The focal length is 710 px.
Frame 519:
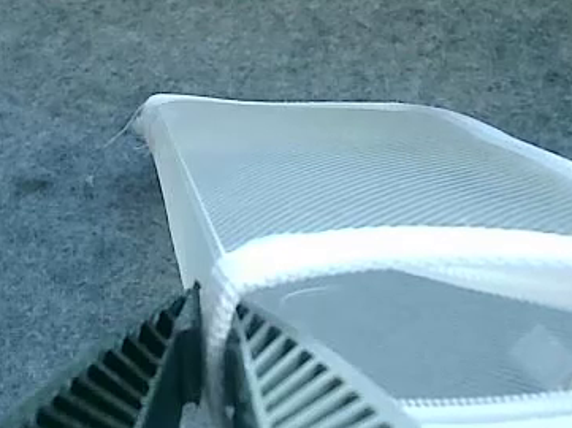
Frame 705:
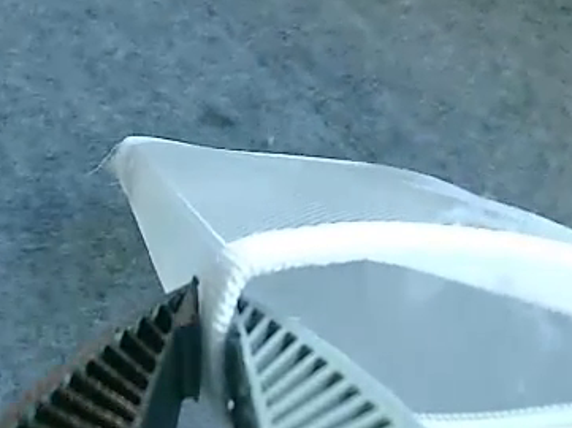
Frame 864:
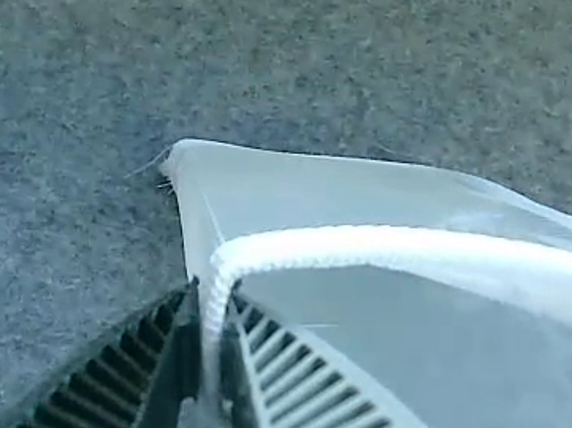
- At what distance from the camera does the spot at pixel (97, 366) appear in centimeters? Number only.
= 11
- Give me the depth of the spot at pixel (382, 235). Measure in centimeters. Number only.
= 14
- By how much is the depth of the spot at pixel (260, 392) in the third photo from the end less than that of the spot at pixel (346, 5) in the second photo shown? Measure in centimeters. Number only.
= 27
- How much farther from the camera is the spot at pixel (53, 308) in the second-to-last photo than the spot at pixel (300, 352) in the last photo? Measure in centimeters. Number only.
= 20
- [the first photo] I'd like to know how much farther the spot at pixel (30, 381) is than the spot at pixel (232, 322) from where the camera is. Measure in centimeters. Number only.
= 16
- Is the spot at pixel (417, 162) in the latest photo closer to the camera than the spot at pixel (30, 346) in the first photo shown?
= No.
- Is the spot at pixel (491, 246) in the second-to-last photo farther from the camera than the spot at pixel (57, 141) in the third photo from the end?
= No.
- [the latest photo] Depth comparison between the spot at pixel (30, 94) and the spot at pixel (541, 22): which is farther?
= spot at pixel (541, 22)
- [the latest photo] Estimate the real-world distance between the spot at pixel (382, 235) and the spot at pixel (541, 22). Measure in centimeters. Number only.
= 28
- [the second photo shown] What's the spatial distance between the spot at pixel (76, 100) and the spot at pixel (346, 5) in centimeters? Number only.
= 15
